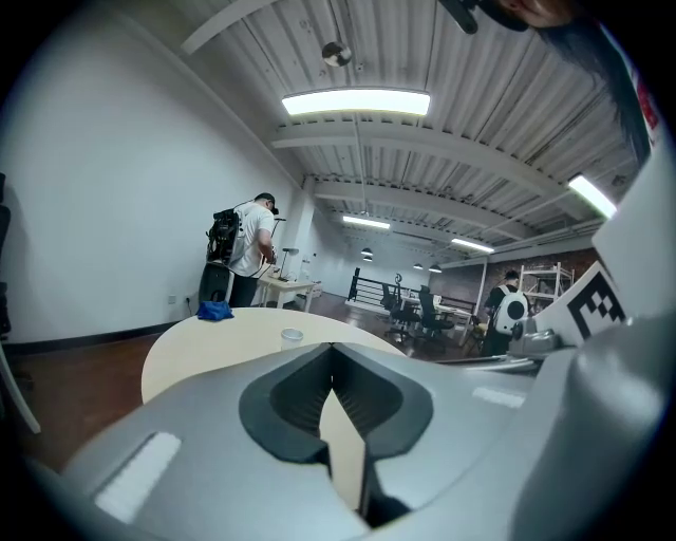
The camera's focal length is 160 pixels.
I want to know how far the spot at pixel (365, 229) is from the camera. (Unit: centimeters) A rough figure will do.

The spot at pixel (365, 229) sits about 473 centimeters away.

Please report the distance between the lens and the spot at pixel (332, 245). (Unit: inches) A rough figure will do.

The camera is 198 inches from the spot at pixel (332, 245).

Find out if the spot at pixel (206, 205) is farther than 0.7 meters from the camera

yes

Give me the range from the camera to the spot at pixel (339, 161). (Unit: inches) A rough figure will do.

It's about 96 inches away.

